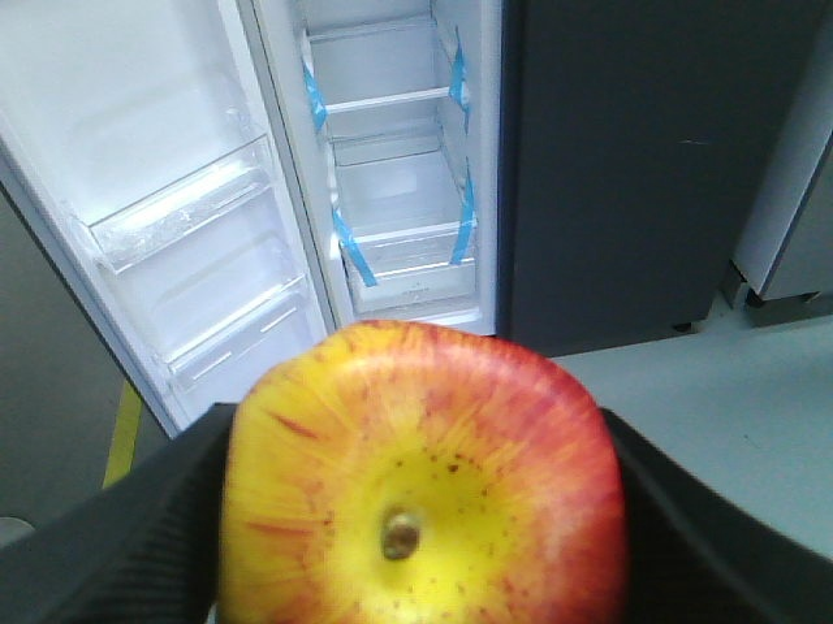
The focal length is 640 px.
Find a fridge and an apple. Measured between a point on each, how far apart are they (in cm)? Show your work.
Fridge: pixel (244, 178), depth ≈ 93.0 cm
Apple: pixel (423, 471), depth ≈ 9.4 cm
Offset in the image plane ≈ 31.3 cm
Depth offset = 93.0 - 9.4 = 83.6 cm
Straight-line distance = sqrt(offset in the image plane^2 + depth offset^2) = sqrt(31.3^2 + 83.6^2) = 89.3 cm
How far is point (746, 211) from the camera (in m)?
1.27
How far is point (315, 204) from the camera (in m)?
1.16
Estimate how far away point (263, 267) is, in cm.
109.0
